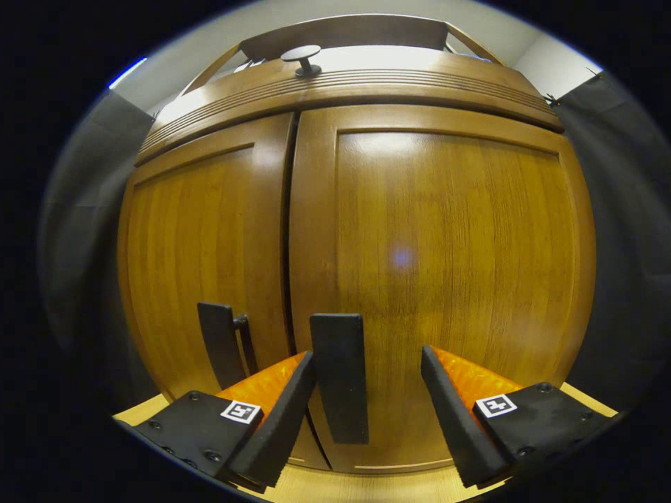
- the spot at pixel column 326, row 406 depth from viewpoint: 0.113 m.
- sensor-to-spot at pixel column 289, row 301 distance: 0.152 m.
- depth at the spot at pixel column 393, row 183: 0.141 m.
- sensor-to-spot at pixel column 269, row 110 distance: 0.160 m.
